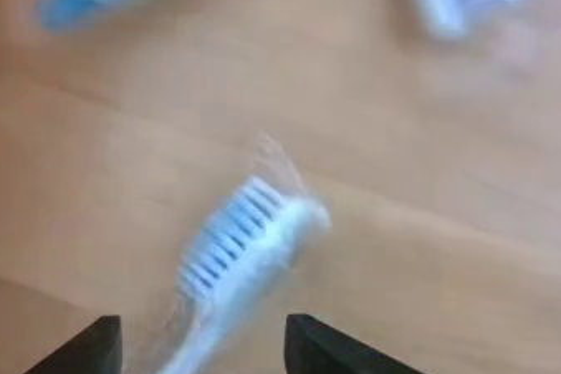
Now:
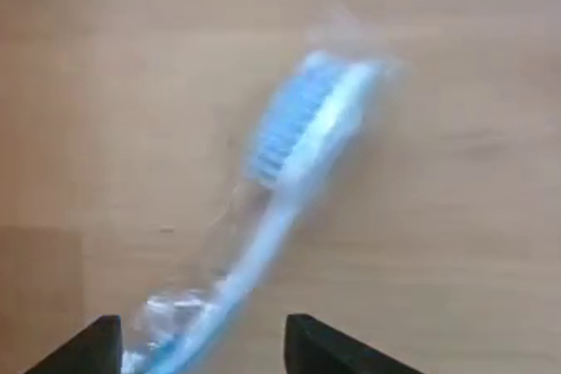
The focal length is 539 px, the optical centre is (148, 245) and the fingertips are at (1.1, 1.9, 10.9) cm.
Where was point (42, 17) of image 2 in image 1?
[91, 79]
